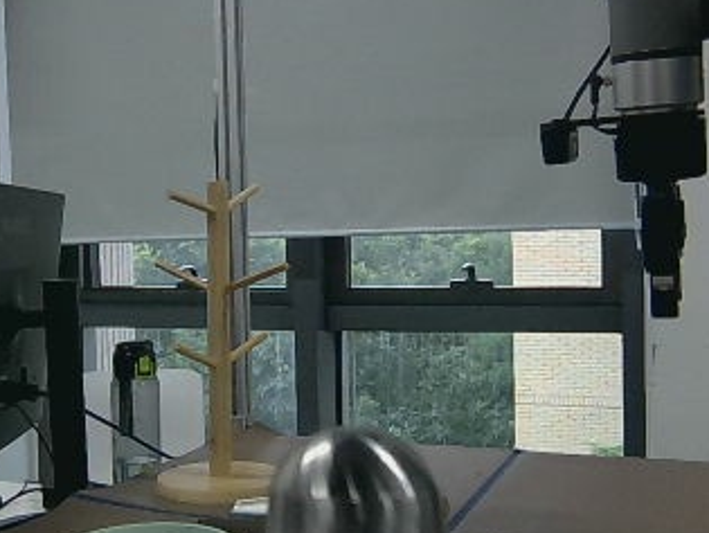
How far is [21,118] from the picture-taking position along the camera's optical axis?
2985 millimetres

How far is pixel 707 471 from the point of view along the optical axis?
122.8 cm

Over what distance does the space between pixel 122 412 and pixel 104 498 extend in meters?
0.34

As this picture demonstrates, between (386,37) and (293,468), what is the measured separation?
8.481 feet

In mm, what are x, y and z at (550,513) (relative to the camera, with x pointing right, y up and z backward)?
(194, -246, -1057)

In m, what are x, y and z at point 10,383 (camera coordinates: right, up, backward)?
(-0.403, -0.137, -1.206)

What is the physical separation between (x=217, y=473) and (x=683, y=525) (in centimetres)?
48.6

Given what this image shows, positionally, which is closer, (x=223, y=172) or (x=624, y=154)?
(x=624, y=154)

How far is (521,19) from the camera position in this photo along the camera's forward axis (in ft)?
8.38

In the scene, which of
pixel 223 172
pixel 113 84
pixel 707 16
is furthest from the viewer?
pixel 113 84

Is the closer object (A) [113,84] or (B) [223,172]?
(B) [223,172]

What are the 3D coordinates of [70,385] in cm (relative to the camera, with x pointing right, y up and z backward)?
(-32.9, -13.9, -119.8)

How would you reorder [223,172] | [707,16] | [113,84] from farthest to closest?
[113,84] → [223,172] → [707,16]

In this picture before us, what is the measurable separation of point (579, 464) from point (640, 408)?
1.37 m

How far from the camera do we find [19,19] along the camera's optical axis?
2978 mm

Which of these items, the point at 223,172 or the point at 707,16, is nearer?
the point at 707,16

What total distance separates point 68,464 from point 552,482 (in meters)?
0.55

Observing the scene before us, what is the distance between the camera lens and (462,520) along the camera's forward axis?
40.57 inches

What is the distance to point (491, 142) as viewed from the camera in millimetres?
2581

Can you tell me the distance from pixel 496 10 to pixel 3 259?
1691 mm

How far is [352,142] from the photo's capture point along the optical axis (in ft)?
8.81

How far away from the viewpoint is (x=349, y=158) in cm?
268.9

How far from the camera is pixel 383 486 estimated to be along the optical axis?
0.13 metres
